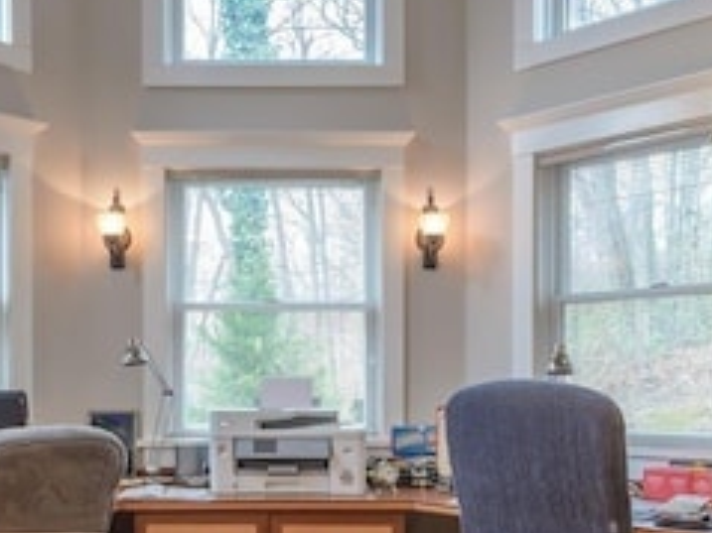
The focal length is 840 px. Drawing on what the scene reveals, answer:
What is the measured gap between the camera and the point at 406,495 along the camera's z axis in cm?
292

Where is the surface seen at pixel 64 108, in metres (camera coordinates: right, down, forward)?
(-1.22, -0.64, 3.55)

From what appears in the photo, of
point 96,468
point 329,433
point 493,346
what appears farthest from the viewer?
point 493,346

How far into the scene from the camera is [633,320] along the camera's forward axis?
329 cm

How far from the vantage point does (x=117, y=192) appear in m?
3.53

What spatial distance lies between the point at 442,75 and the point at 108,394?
1932 millimetres

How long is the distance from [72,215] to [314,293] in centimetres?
106

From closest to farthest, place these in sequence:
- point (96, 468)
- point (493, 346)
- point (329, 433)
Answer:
point (96, 468)
point (329, 433)
point (493, 346)

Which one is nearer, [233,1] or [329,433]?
[329,433]

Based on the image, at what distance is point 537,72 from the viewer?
11.6 ft

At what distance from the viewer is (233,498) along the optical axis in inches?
112

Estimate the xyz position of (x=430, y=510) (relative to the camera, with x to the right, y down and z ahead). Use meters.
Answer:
(0.25, 0.83, 2.77)

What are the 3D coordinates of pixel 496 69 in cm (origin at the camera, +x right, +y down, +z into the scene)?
(56, -77, 366)

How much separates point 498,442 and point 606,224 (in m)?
1.32

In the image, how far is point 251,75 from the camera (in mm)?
3644

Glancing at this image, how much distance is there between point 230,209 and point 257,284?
336 millimetres

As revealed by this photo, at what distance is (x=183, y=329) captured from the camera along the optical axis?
3.51 metres

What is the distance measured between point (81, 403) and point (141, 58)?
1.47 metres

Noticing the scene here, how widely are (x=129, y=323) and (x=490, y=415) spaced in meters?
1.71

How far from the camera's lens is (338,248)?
363cm

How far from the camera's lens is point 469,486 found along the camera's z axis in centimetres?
248

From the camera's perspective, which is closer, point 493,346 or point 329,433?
point 329,433

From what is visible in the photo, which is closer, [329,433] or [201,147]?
[329,433]
